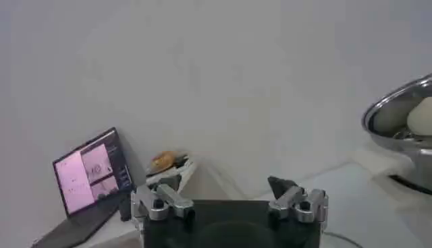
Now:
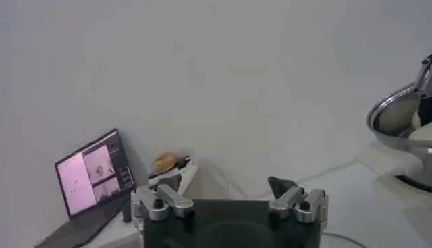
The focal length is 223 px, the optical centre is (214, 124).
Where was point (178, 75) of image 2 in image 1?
[176, 75]
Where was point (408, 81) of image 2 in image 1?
[404, 82]
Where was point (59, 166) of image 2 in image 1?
[57, 164]
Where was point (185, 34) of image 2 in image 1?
[184, 33]
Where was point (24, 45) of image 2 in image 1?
[22, 43]
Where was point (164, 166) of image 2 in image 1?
[162, 165]
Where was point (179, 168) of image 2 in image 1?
[177, 167]
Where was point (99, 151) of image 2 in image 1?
[97, 150]
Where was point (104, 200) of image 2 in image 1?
[102, 199]
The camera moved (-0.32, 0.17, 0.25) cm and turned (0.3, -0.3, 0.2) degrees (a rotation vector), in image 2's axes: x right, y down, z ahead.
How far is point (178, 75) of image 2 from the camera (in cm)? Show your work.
Match in image 1: (176, 75)
Lens distortion: small
Corrected for the turn = (176, 75) rotated by (-0.3, 0.3, -0.2) degrees = (177, 76)
Disparity in x = 177 - 178 = -1 px, too small to triangulate
Depth by eye: about 74.5 cm
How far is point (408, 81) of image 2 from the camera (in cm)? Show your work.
Match in image 1: (404, 82)
Lens distortion: small
Corrected for the turn = (404, 82) rotated by (-0.3, 0.3, -0.2) degrees = (406, 82)
Disparity in x = 406 - 408 = -2 px, too small to triangulate
Depth by eye: about 58.2 cm
